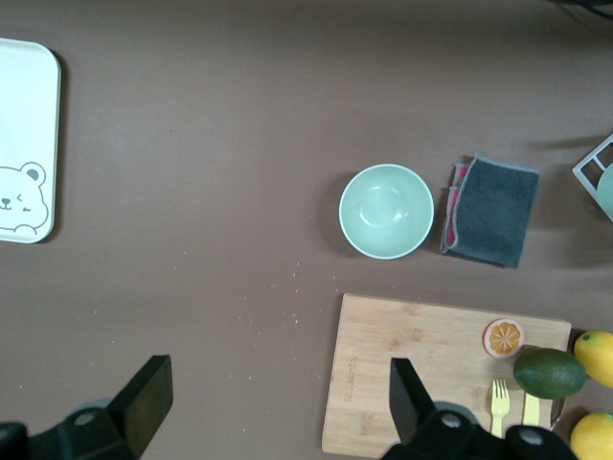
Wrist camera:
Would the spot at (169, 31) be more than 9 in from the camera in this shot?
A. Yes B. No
A.
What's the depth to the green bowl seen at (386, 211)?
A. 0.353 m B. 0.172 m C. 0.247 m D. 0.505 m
D.
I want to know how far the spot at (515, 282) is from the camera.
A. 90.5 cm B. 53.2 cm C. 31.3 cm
B.
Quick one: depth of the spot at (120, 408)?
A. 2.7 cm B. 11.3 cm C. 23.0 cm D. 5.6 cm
B.
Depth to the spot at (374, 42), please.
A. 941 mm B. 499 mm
B.
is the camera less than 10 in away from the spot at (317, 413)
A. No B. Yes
A.
